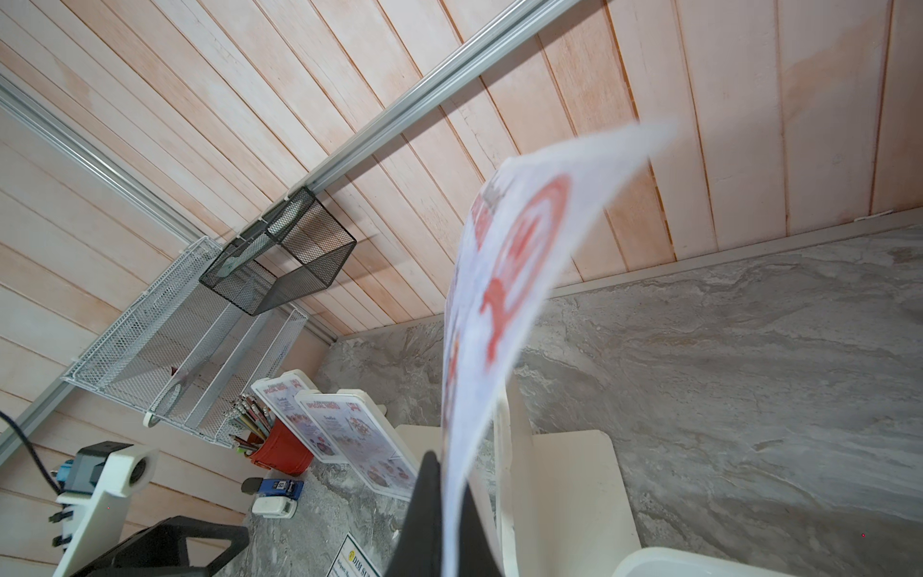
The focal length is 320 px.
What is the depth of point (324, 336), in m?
1.029
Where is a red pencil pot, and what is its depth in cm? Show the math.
Location: (283, 455)
Edges: (265, 441), (304, 471)
Apparent size = √((304 - 265)² + (471 - 441)²) = 49 px
True size ≈ 10.9 cm
Distance from the camera = focal length × true size / apparent size = 320 × 10.9 / 49 = 71.2 cm
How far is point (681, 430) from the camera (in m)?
0.351
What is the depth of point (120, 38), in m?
0.508
